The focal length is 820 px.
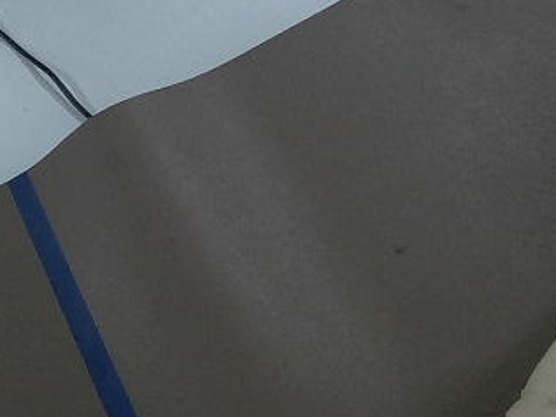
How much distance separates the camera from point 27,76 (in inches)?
20.05

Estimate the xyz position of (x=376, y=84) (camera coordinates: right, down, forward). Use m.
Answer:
(0.040, -0.051, 0.345)

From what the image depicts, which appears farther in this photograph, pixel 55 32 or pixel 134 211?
pixel 55 32

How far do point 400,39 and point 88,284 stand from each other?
6.56 inches

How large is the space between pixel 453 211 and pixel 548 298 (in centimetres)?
4.6

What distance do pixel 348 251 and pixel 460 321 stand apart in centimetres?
4.8

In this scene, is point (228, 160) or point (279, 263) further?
point (228, 160)

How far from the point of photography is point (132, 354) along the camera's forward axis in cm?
30.6

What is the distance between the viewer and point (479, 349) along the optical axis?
11.44 inches

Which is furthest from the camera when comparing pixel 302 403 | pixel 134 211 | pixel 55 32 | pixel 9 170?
pixel 55 32

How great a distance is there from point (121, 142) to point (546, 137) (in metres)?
0.171

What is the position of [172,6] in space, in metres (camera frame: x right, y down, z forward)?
(-0.067, -0.129, 0.518)

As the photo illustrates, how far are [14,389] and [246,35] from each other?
272 mm

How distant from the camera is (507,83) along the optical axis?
1.104 feet

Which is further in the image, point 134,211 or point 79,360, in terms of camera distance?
point 134,211

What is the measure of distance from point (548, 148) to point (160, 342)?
6.49 inches

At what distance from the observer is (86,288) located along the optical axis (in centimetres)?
32.1

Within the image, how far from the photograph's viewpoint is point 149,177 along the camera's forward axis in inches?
13.36

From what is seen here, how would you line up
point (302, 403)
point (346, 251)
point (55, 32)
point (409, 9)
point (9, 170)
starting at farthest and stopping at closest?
point (55, 32)
point (9, 170)
point (409, 9)
point (346, 251)
point (302, 403)

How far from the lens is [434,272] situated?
305 millimetres

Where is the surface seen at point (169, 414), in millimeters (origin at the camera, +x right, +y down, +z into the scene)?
(-39, 75, 294)

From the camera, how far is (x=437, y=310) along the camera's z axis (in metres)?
0.298

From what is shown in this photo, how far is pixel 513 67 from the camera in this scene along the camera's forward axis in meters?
0.339
